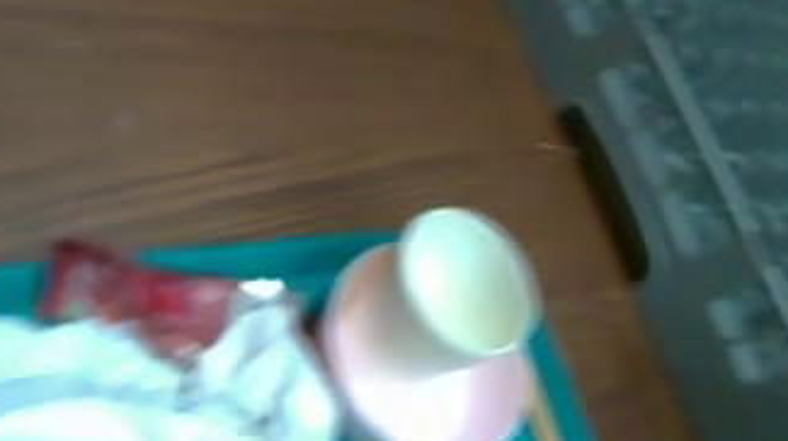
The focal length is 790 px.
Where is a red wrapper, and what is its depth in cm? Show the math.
Location: (100, 287)
Edges: (47, 279), (223, 324)
Size in the image = sqrt((223 - 47)**2 + (324 - 279)**2) = 182 px
Actual size ~ 7.7 cm
Distance from the camera = focal length * actual size / size in the image = 790 * 7.7 / 182 = 33.4 cm
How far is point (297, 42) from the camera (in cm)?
51.2
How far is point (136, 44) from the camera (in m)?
0.44
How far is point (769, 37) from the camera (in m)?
0.81
